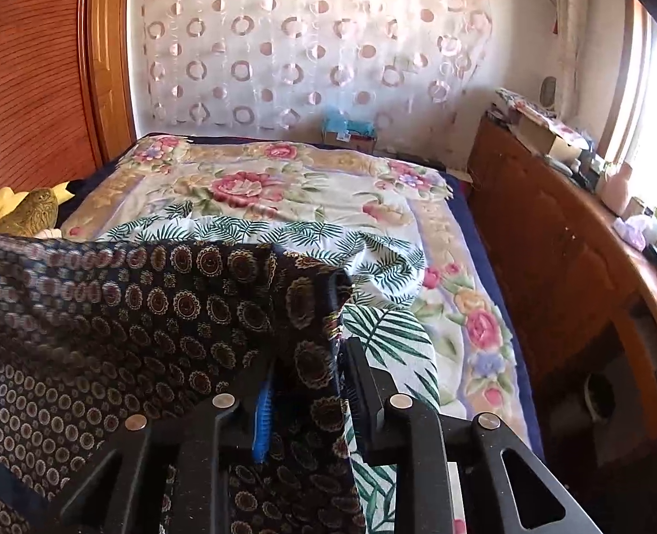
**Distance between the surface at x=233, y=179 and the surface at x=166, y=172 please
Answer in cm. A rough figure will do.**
30cm

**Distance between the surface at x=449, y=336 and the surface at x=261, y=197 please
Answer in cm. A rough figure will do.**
70cm

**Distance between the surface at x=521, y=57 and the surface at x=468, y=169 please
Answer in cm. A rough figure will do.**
94cm

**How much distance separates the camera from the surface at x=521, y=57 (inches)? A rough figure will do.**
50in

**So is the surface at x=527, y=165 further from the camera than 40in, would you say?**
yes

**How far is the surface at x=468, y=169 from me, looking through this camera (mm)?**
1847mm

